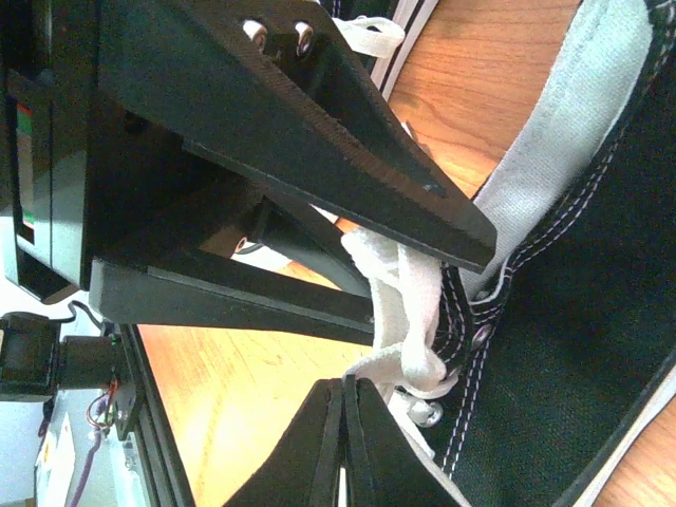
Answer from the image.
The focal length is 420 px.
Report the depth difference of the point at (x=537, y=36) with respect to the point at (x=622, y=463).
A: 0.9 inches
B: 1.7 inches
B
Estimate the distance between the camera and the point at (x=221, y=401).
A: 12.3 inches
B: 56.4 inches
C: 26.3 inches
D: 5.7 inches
A
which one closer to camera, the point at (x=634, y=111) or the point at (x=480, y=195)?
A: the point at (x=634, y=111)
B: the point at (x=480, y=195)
A
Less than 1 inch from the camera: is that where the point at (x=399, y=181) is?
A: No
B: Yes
A
